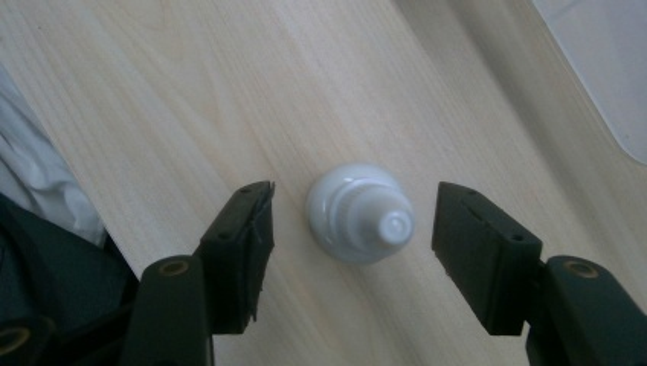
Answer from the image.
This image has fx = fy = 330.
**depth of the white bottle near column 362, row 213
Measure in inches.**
approx. 4.5 in

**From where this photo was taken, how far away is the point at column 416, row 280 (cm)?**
approx. 14.8 cm

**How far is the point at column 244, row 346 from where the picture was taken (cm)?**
approx. 14.0 cm

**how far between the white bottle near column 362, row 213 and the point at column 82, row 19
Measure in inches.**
approx. 5.5 in

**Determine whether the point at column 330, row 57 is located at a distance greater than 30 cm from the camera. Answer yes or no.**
no

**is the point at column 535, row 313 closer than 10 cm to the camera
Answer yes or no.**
yes

